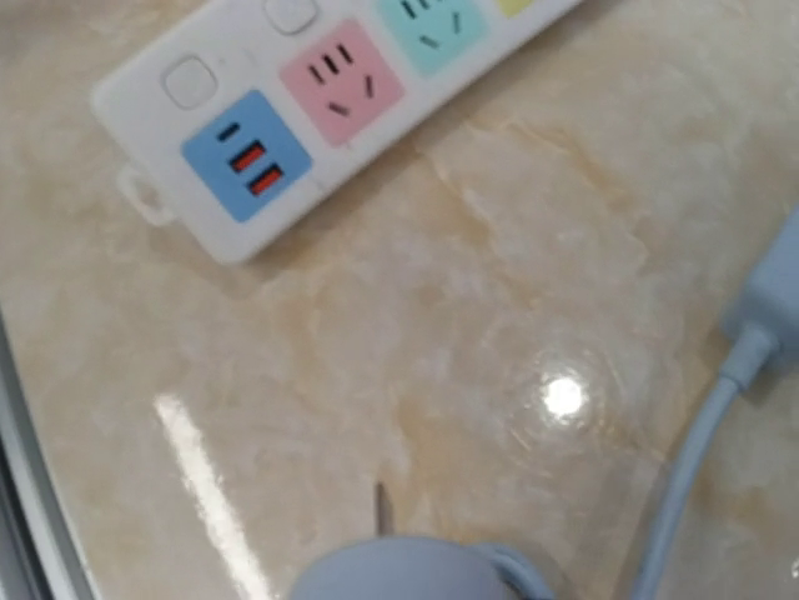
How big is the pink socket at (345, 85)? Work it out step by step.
Physical size ≈ 3.4 cm
Edges: (315, 45), (372, 121)
Size in pixels = √((372 - 315)² + (121 - 45)²) = 95 px
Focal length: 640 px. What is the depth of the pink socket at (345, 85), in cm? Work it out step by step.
Depth = focal length · physical size / size in pixels = 640 · 3.4 / 95 = 22.9 cm
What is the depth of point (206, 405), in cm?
22.5
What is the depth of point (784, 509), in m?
0.177
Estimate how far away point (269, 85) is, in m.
0.206
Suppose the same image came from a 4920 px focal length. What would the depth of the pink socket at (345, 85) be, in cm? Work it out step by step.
Depth = focal length · physical size / size in pixels = 4920 · 3.4 / 95 = 176.1 cm
